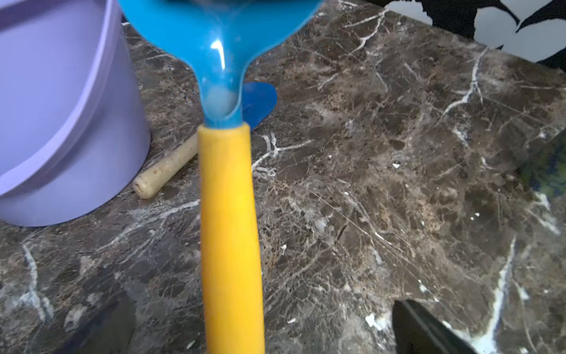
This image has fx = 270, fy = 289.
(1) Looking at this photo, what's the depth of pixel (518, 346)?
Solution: ~21.0cm
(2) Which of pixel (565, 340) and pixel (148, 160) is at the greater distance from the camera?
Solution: pixel (148, 160)
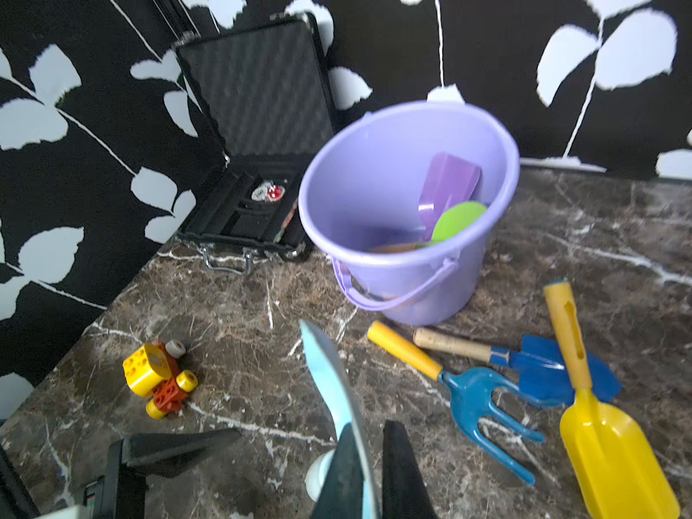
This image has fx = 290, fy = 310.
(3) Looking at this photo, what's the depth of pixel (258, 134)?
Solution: ~61.9cm
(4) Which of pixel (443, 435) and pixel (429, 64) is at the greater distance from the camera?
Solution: pixel (429, 64)
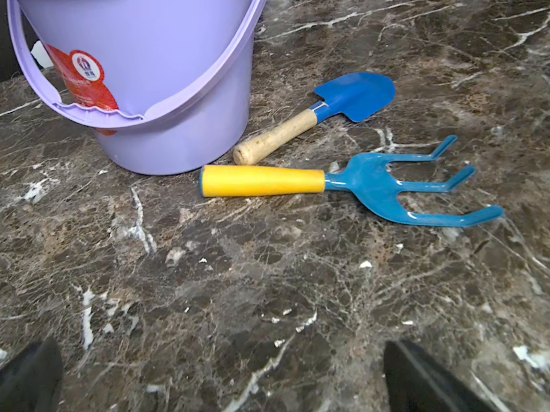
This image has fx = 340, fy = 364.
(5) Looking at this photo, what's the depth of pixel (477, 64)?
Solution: ~41.0cm
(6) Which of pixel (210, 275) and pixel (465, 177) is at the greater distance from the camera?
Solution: pixel (465, 177)
